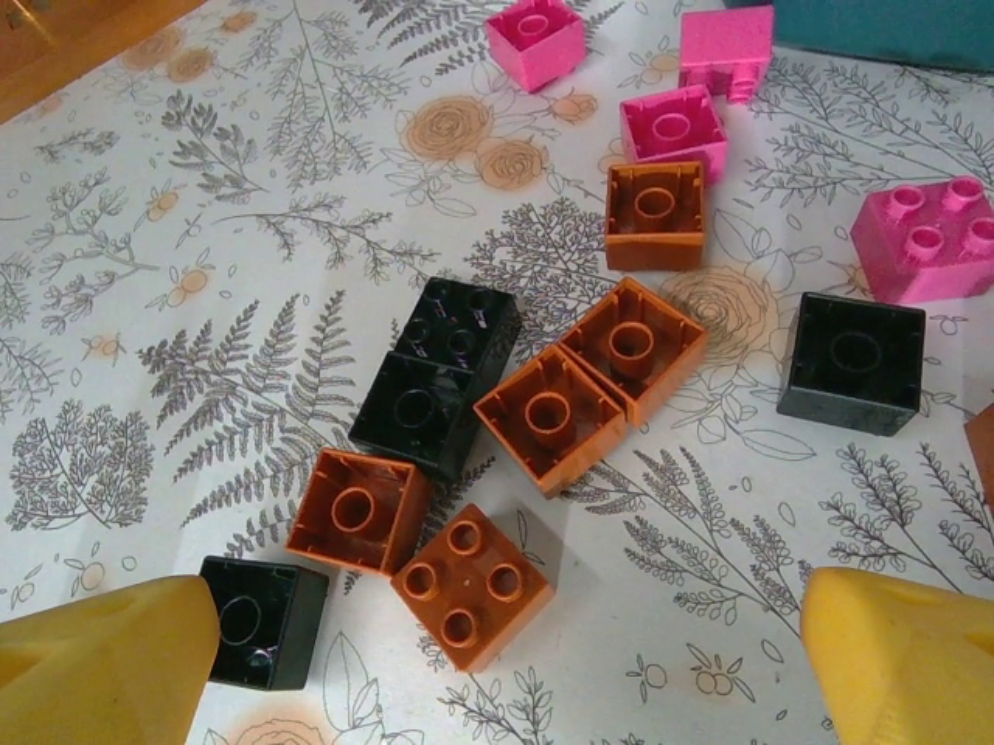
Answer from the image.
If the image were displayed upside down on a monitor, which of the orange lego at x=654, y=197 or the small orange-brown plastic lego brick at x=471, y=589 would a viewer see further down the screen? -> the orange lego
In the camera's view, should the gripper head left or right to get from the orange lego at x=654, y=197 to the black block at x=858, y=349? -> right
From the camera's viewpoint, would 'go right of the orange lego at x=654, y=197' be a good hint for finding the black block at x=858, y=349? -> yes
